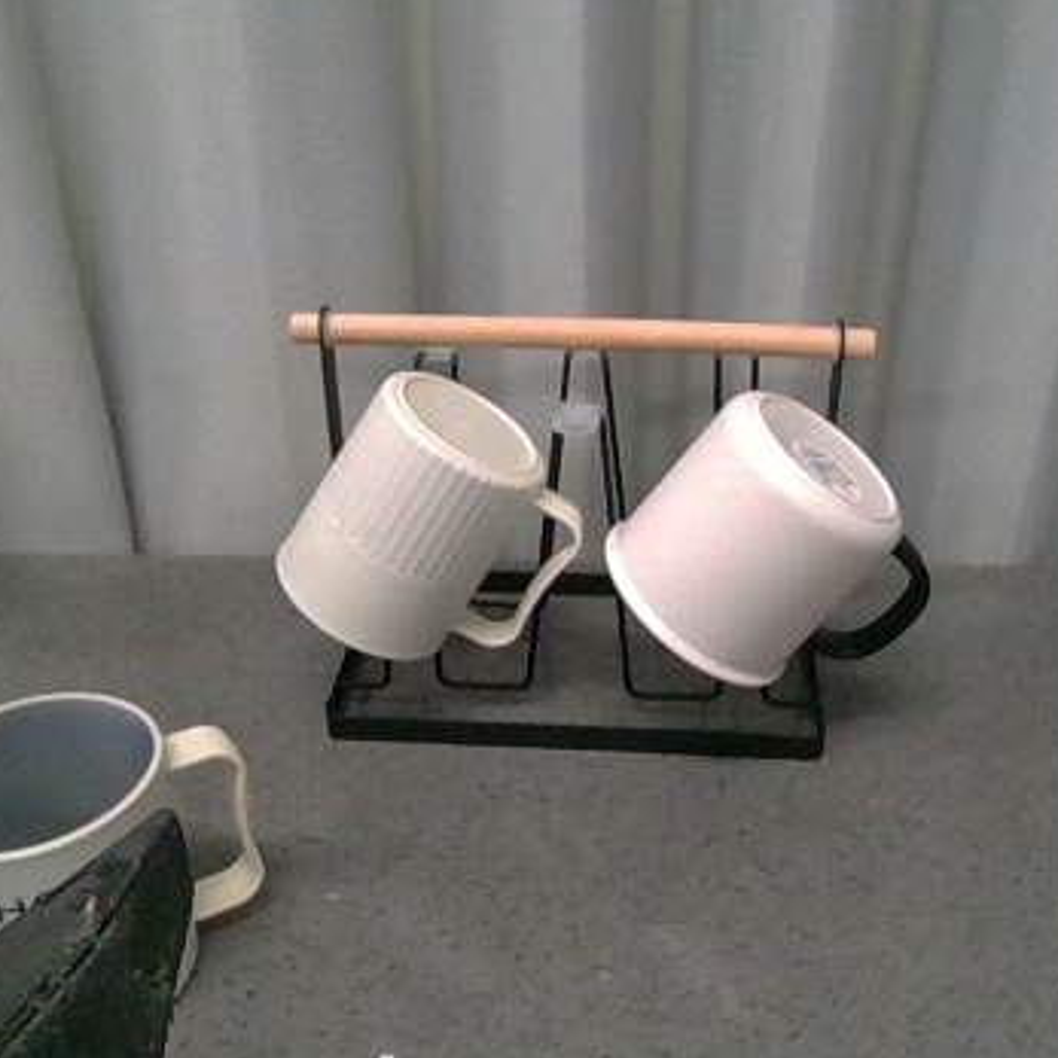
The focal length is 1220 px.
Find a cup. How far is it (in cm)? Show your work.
Pixel: (425, 495)
Edges: (360, 647), (510, 422)
Apparent span = √((510 - 360)² + (647 - 422)²) = 270 px
Physical span ≈ 11.3 cm
Distance = focal length × physical span / apparent span = 1220 × 11.3 / 270 = 51.1 cm
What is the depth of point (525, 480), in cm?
48.6
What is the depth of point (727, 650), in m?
0.482
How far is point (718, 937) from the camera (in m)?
0.455
